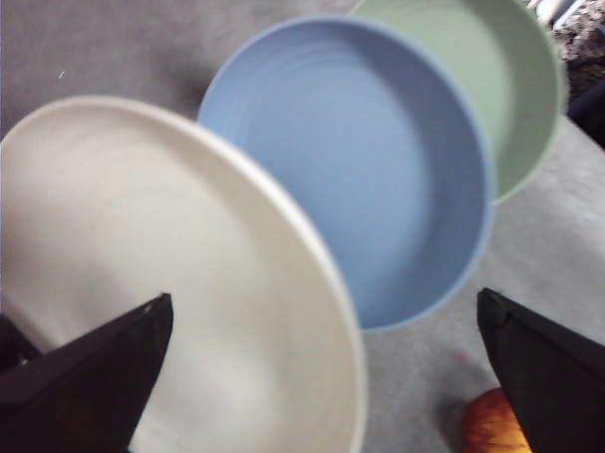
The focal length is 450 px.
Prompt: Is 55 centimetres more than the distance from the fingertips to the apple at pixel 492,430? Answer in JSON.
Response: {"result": true}

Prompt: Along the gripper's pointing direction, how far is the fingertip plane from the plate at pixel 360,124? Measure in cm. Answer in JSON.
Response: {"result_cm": 17.4}

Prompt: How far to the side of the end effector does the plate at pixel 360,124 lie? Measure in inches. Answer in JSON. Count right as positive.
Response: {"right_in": 0.9}

